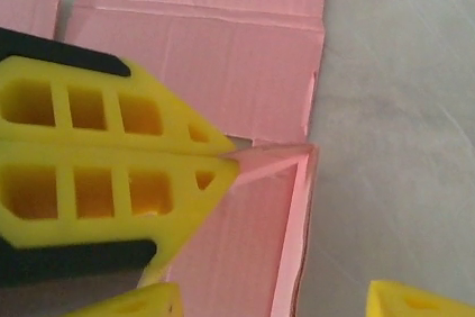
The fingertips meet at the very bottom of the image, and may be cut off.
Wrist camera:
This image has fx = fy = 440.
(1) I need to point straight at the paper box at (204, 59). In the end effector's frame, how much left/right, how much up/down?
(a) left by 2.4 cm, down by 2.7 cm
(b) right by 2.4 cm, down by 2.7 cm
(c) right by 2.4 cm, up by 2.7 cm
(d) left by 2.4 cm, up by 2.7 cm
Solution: d
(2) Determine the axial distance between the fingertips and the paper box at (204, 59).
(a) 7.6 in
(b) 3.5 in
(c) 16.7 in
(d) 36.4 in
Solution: b
